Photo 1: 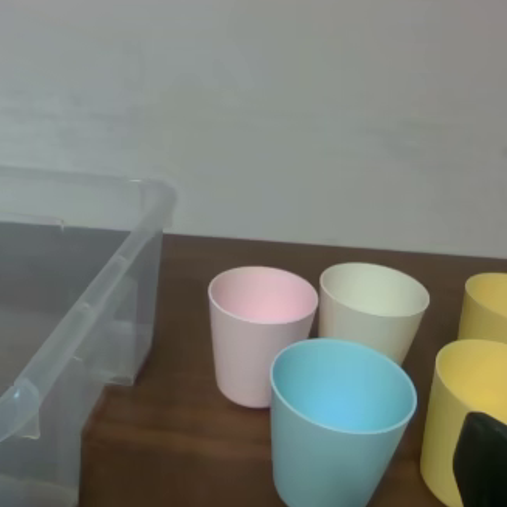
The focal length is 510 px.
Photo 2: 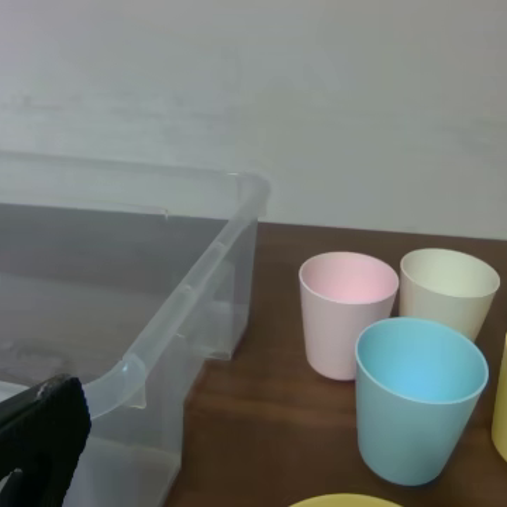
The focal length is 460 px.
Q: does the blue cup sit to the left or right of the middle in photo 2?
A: right
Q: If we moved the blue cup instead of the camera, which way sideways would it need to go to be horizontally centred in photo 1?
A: left
